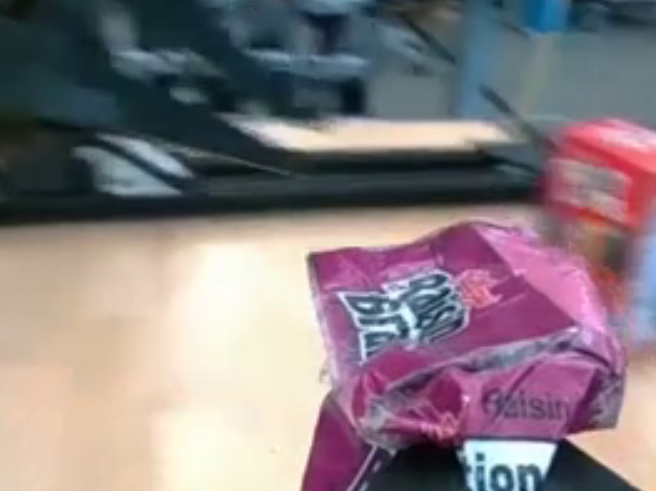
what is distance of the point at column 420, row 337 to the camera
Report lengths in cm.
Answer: roughly 9.5 centimeters
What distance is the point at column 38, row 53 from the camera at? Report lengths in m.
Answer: roughly 0.171 meters
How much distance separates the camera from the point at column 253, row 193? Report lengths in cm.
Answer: roughly 59.0 centimeters
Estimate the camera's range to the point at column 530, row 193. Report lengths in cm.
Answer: roughly 62.8 centimeters
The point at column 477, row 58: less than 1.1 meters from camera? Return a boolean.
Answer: false
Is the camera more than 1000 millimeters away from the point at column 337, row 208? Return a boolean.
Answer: false
